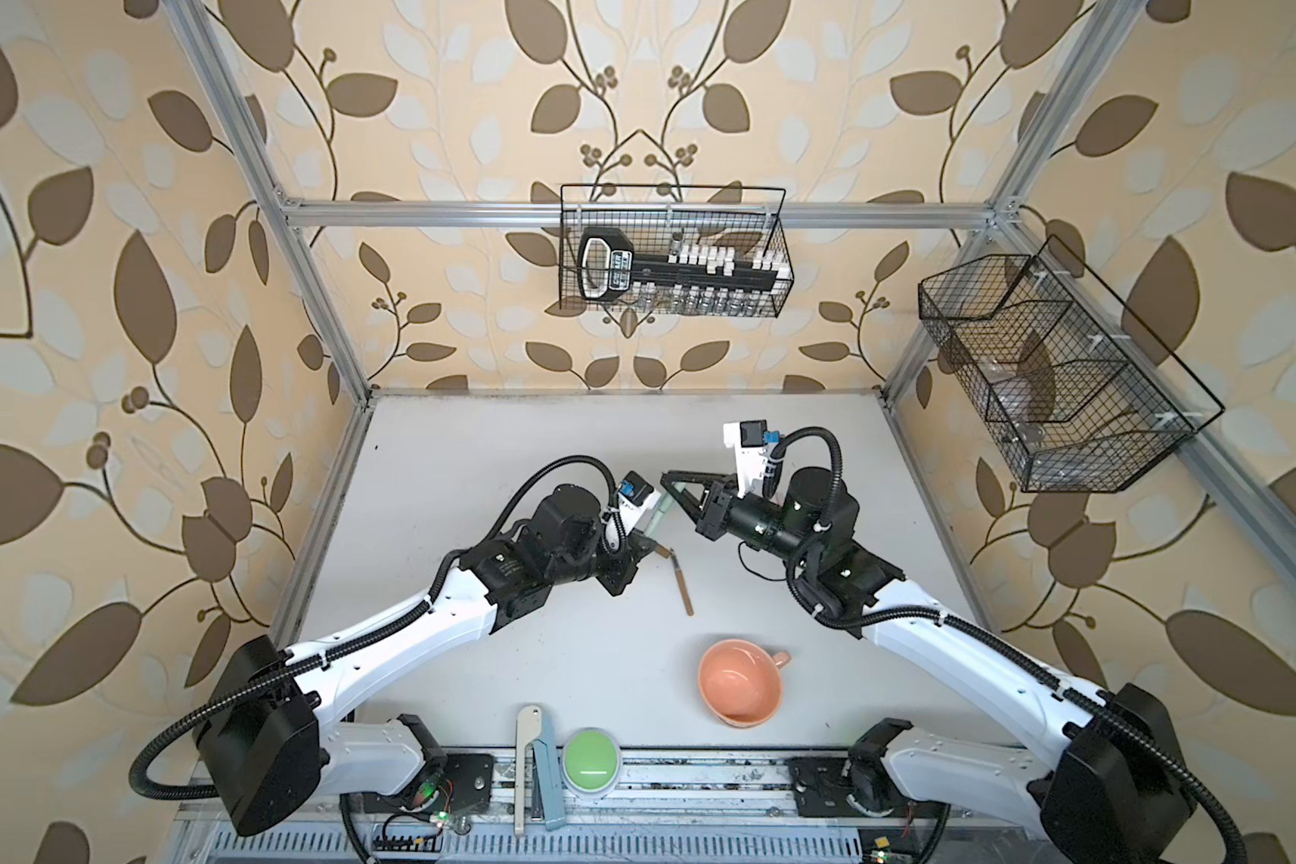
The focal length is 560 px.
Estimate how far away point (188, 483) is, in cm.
75.6
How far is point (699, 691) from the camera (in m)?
0.82
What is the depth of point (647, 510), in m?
0.68
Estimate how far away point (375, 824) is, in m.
0.73
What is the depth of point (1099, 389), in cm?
71.0
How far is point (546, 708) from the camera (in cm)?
81.9
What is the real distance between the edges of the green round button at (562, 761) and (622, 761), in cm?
8.1
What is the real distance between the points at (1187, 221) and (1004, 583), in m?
0.57
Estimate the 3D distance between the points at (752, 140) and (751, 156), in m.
0.02
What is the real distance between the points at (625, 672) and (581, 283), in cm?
60.5
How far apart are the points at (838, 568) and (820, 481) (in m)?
0.10
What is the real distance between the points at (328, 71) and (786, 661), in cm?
106.7
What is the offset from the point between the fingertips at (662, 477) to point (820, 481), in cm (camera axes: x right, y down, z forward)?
14.8, -0.3, -14.3
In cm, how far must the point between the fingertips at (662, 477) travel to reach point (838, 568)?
23.6
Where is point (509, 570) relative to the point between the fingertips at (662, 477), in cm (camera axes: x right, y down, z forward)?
-17.8, 8.7, -15.9
